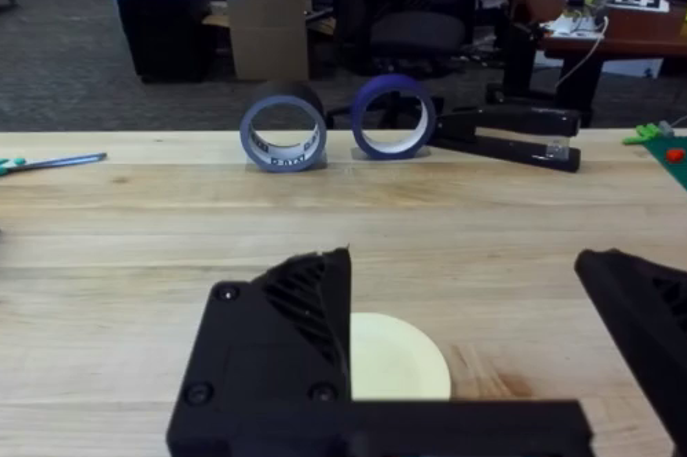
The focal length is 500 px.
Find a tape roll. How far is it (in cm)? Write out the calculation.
Location: (277, 157)
Opposite edges: (282, 81), (282, 171)
Apparent size = 171 - 81 = 90 px
Actual size ~ 9.9 cm
Distance from the camera = focal length * actual size / apparent size = 500 * 9.9 / 90 = 55.0 cm
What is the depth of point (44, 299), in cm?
40.9
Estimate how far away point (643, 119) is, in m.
2.501
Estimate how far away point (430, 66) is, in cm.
244.5
